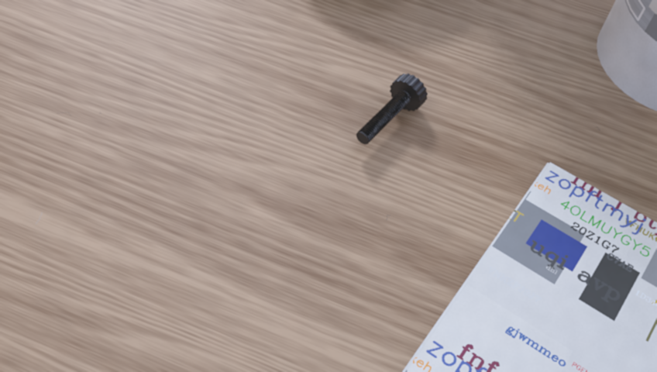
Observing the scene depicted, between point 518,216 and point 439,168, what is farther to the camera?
point 439,168

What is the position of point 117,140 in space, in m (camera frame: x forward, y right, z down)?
(0.386, -0.104, -0.022)

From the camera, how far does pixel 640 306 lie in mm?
340

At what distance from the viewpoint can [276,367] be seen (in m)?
0.325

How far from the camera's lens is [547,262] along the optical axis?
0.349 metres

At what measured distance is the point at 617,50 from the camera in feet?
1.414

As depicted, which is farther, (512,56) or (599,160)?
(512,56)

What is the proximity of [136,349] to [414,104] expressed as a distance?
186 mm

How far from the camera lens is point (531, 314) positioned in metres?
0.333

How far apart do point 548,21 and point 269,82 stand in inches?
6.91

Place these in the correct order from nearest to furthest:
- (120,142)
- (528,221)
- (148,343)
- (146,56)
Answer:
(148,343), (528,221), (120,142), (146,56)

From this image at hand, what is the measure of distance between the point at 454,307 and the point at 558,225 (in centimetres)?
6.9

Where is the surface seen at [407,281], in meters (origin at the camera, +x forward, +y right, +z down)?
(0.355, 0.036, 0.043)

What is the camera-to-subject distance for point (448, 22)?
45.7 cm

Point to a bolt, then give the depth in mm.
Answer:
[401, 99], 402 mm

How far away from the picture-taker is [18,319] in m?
0.327

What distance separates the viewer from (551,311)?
33.5 cm
